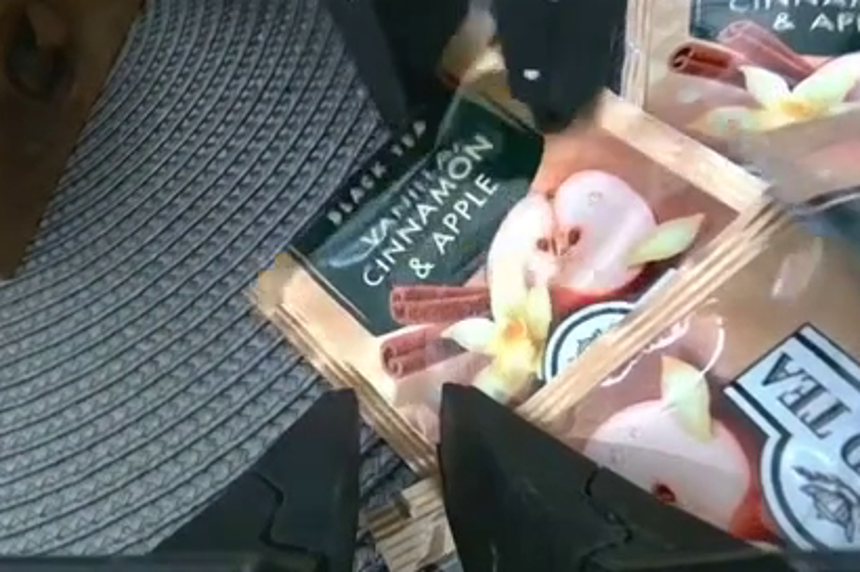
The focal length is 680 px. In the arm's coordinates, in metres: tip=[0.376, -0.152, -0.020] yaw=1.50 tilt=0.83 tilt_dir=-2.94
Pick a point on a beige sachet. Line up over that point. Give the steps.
Beige sachet: at (535, 260)
Where the gripper would land: (394, 403)
Error right in the image ≈ 0.024 m
Error up in the image ≈ 0.013 m
Image right, in the arm's axes = (cos(yaw), sin(yaw)) = (cos(1.50), sin(1.50)) = (0.071, 0.997)
Image up, in the arm's axes = (-sin(yaw), cos(yaw)) = (-0.997, 0.071)
Move = error right × image right + error up × image up = 0.024 × (0.071, 0.997) + 0.013 × (-0.997, 0.071) = (-0.011, 0.025) m
Target = tip + move = (0.376, -0.152) + (-0.011, 0.025) = (0.365, -0.127) m
Distance to move = √((-0.011)² + 0.025²) = 0.027 m
Lined up already (within 0.02 m)? 0.027 ≥ 0.02, so no
